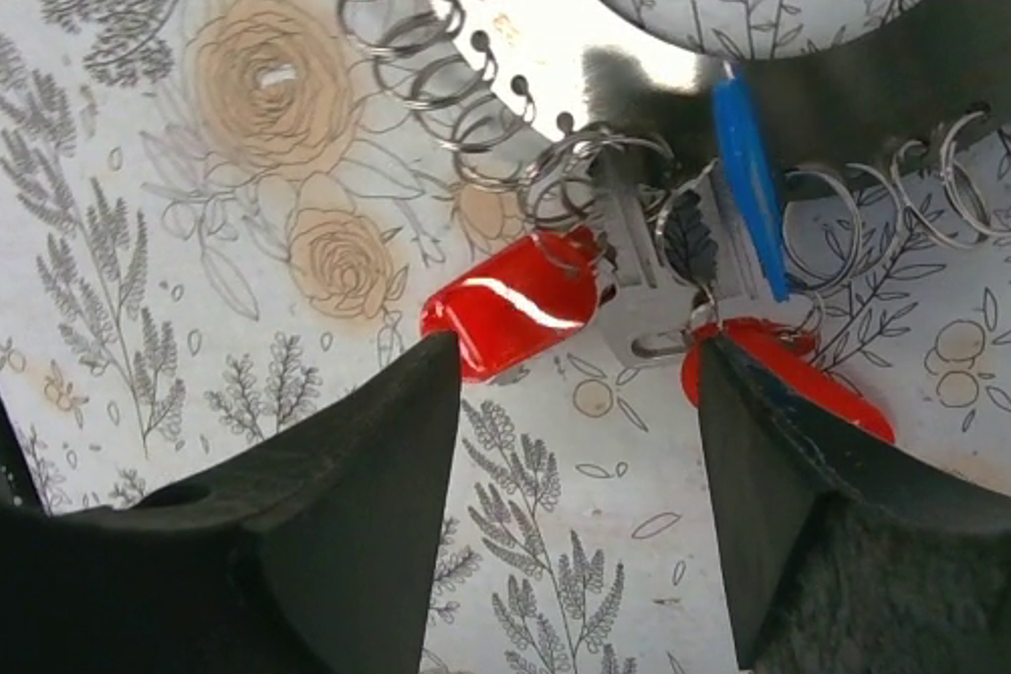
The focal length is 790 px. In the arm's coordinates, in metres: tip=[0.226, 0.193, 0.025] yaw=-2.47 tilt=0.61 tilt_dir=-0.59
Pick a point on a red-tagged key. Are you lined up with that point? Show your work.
Red-tagged key: at (529, 295)
Spot straight below the gripper: (586, 336)
Gap right in the image ≈ -0.012 m
Gap up in the image ≈ 0.008 m
Image right, in the arm's axes = (cos(yaw), sin(yaw)) = (cos(-2.47), sin(-2.47)) = (-0.783, -0.622)
Image up, in the arm's axes = (-sin(yaw), cos(yaw)) = (0.622, -0.783)
Move = gap right × image right + gap up × image up = -0.012 × (-0.783, -0.622) + 0.008 × (0.622, -0.783) = (0.014, 0.001) m
Target = tip + move = (0.226, 0.193) + (0.014, 0.001) = (0.240, 0.194) m
Length of the move = √(0.014² + 0.001²) = 0.014 m
Lined up (within 0.02 m)? 0.014 < 0.02, so yes
